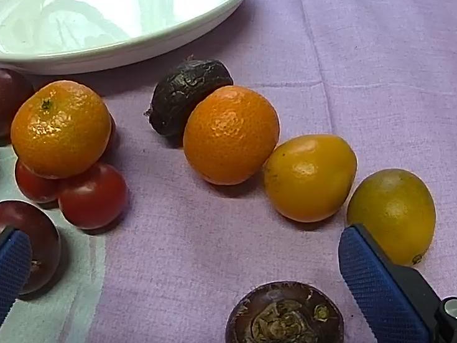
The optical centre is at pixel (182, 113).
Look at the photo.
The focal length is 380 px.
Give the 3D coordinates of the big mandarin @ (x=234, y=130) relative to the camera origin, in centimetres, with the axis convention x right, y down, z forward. (2.0, 0.4, 15.7)
